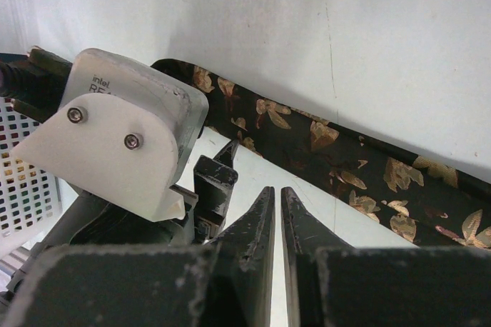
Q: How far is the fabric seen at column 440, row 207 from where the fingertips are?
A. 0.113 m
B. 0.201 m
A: A
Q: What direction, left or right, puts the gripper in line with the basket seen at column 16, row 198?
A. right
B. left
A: B
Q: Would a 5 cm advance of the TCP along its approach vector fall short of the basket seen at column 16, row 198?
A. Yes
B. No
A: A
